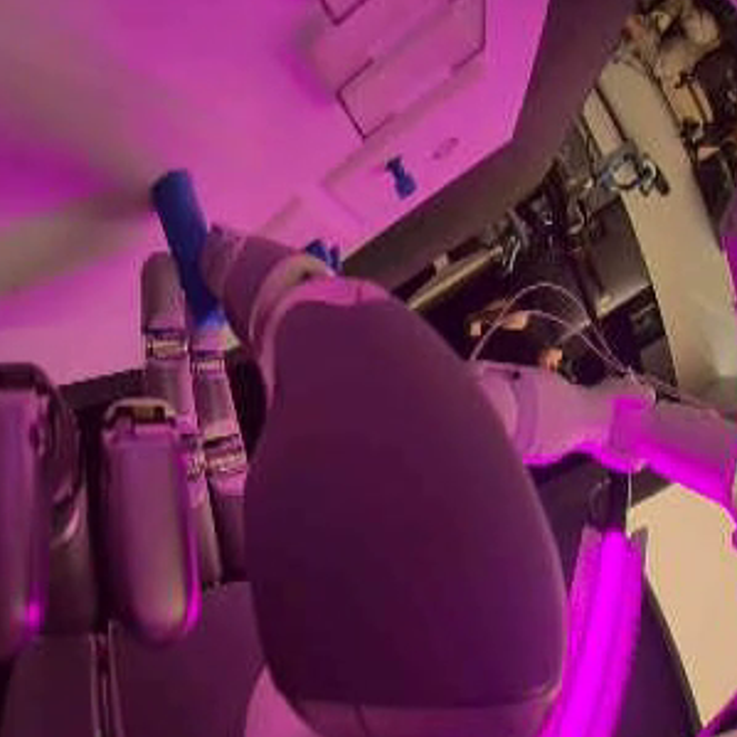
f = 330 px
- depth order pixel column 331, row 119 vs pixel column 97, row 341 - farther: Pixel column 97, row 341
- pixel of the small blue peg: column 186, row 235
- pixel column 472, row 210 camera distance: 0.483 m
